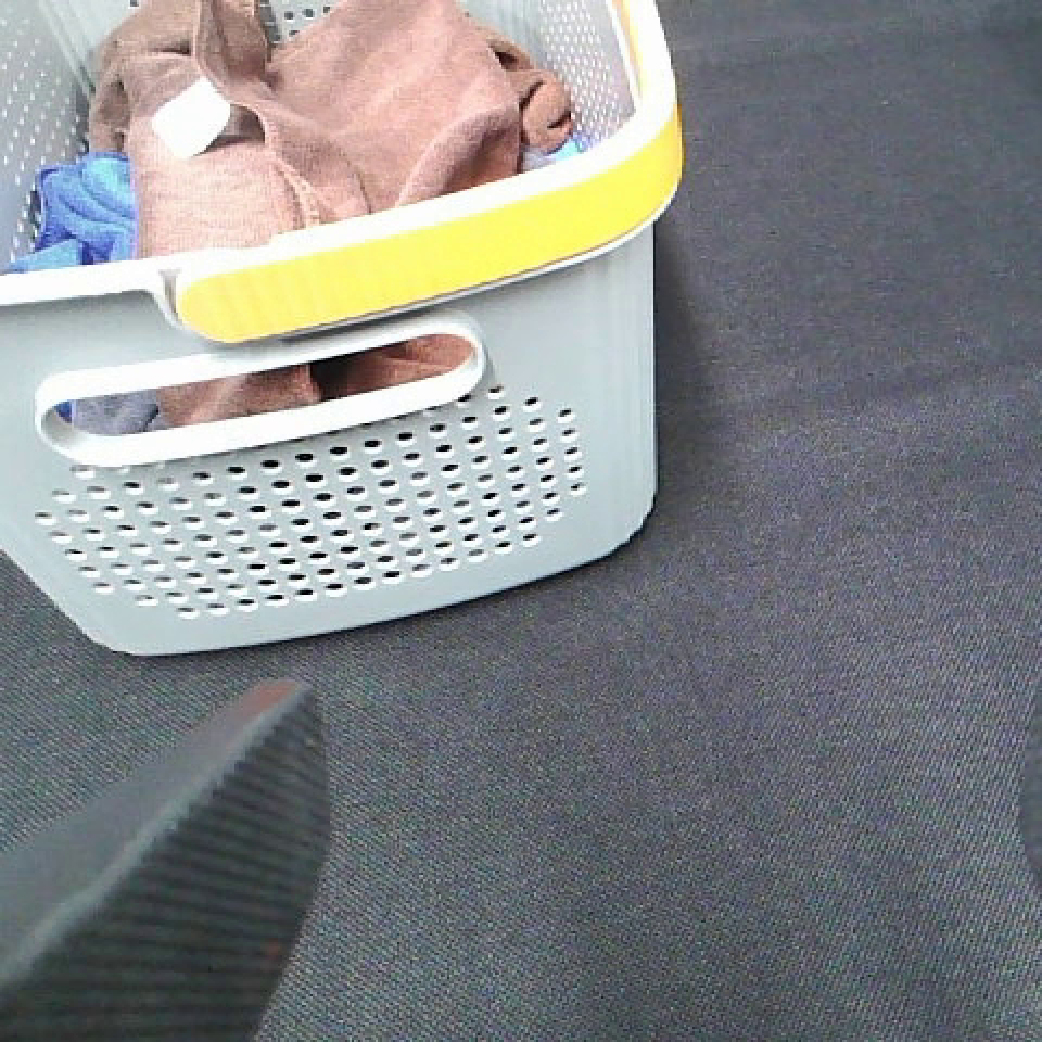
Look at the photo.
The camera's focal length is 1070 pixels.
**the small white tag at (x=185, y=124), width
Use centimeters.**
Approx. 3.3cm.

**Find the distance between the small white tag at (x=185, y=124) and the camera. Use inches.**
Approx. 18.6in.

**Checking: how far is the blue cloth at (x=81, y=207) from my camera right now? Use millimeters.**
Approx. 470mm.

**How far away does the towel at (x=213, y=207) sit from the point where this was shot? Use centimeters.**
Approx. 44.7cm.

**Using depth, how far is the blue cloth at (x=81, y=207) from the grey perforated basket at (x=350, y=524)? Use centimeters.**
Approx. 22.3cm.

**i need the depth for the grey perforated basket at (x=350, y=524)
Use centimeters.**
Approx. 36.7cm.

